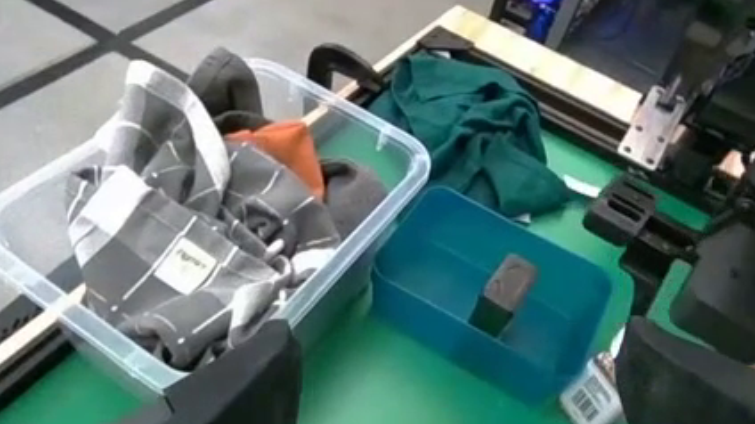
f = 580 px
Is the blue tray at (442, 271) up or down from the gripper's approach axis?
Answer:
down
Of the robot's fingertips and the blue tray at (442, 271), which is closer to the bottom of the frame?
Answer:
the robot's fingertips
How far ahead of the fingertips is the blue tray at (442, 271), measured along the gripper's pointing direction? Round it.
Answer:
42 cm
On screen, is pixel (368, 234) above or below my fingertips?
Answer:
above
